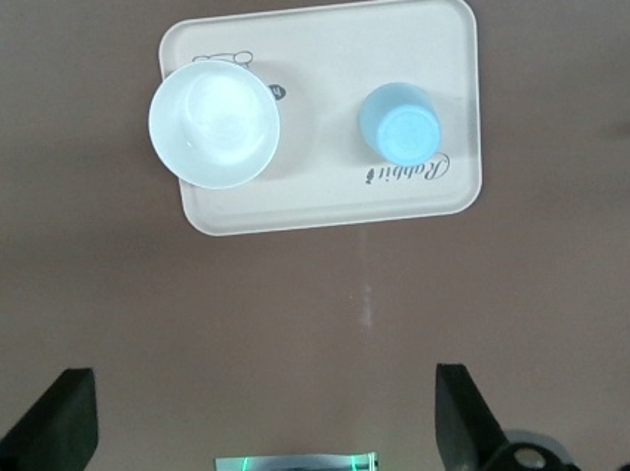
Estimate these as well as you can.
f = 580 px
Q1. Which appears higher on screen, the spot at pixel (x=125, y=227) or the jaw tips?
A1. In the image, the spot at pixel (x=125, y=227) appears higher than the jaw tips.

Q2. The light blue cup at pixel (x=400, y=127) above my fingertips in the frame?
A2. Yes.

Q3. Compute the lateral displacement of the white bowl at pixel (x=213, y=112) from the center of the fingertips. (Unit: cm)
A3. Estimate: 7.9 centimetres left.

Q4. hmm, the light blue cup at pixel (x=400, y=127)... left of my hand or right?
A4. The light blue cup at pixel (x=400, y=127)? right.

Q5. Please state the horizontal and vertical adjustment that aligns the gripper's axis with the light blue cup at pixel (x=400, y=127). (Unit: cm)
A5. Shift 9.0 centimetres right and 6.1 centimetres up.

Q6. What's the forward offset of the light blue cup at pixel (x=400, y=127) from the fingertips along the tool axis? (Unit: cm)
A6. That'd be 32.8 centimetres.

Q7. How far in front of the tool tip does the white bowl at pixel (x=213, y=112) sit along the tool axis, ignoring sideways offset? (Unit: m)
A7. 0.399 metres more.

